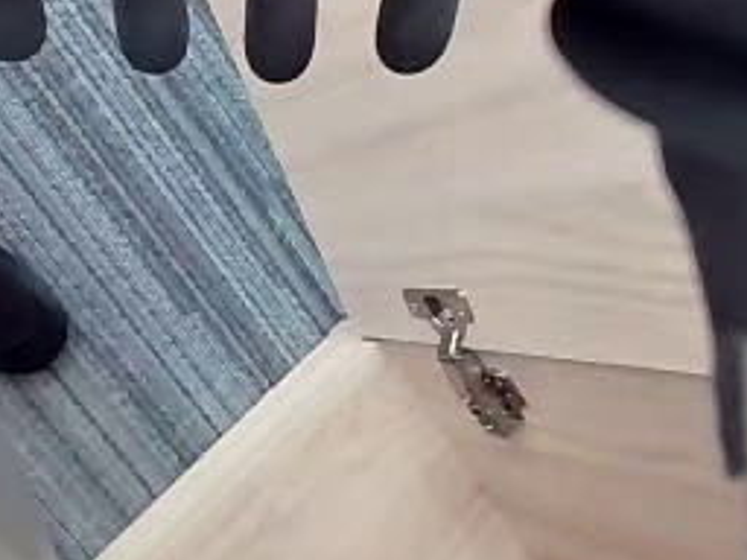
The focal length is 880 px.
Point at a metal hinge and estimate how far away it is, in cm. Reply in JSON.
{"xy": [485, 386], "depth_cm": 53.2}
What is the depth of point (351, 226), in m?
0.571
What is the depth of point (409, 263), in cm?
53.6
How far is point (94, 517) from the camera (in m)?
0.602
